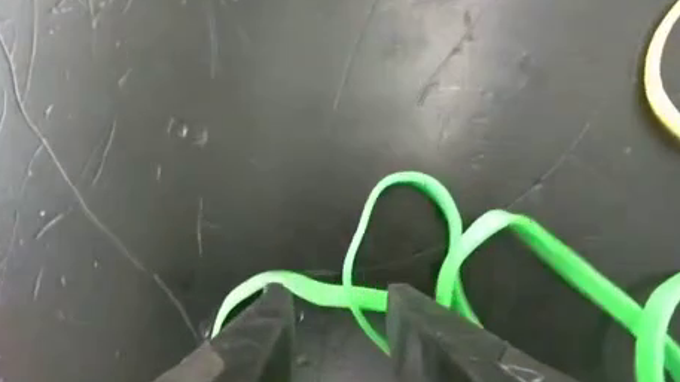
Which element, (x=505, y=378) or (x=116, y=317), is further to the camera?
(x=116, y=317)

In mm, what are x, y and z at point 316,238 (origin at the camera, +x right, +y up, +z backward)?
(-6, -12, -118)

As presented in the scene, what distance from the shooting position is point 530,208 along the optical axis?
4.67 inches

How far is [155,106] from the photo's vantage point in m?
0.12

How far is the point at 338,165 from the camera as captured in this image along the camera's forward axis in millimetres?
118

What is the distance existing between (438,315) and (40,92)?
10.9 centimetres

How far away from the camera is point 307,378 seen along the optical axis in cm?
11.8

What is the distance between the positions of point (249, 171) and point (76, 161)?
0.04 m

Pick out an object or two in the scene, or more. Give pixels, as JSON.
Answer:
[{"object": "bright green rubber band", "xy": [540, 240]}]

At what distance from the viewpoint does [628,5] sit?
119 mm

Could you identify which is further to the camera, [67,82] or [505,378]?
[67,82]

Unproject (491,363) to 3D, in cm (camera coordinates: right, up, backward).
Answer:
(2.1, -2.4, -6.8)

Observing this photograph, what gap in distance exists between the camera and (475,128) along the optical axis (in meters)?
0.12

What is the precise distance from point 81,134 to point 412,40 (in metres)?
0.09

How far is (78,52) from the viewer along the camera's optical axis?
4.63 inches

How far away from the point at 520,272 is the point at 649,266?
1.18 inches

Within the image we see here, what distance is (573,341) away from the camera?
11.9cm

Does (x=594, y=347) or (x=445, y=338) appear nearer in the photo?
(x=445, y=338)
